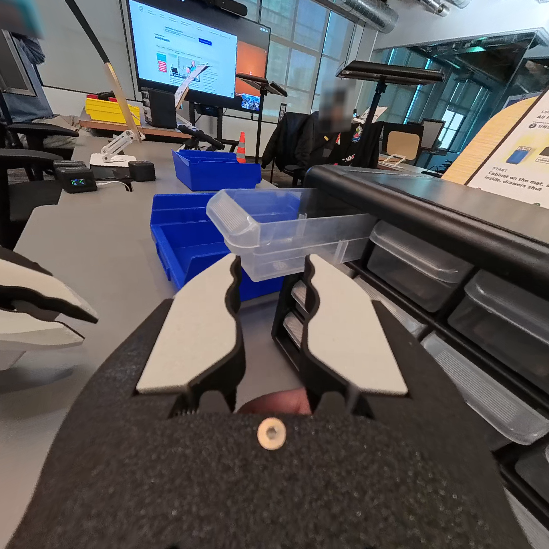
* **line length the poster board at column 505, row 148 to the cabinet at column 416, row 202:** 32.3 cm
* **distance from the surface at column 393, row 25 to the surface at column 225, row 115:** 387.8 cm
* **the surface at column 69, row 337 or the surface at column 531, row 99 farther away:** the surface at column 531, row 99
